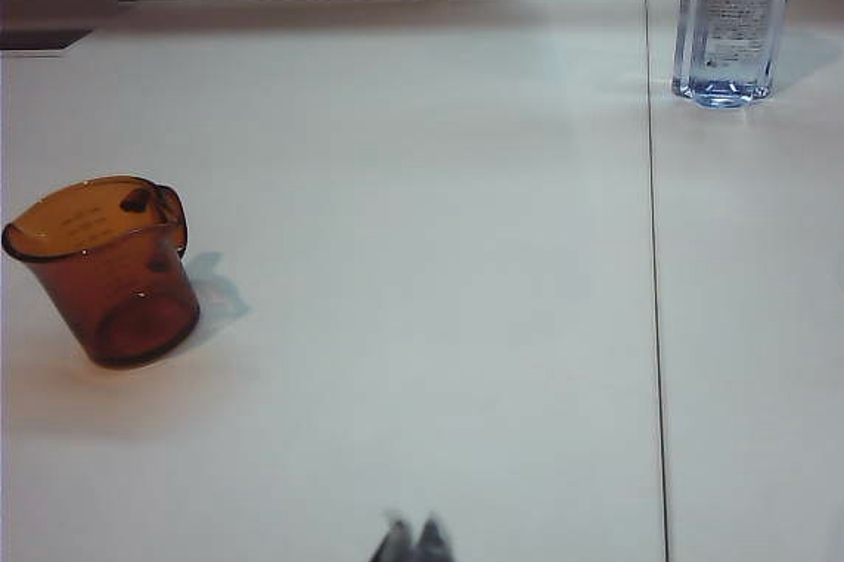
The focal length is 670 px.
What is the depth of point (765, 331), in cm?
27.4
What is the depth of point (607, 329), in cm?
28.2
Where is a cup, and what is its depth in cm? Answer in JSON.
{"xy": [108, 270], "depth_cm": 25.8}
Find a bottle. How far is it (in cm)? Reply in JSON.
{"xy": [734, 9], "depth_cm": 38.6}
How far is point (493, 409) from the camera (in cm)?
25.3
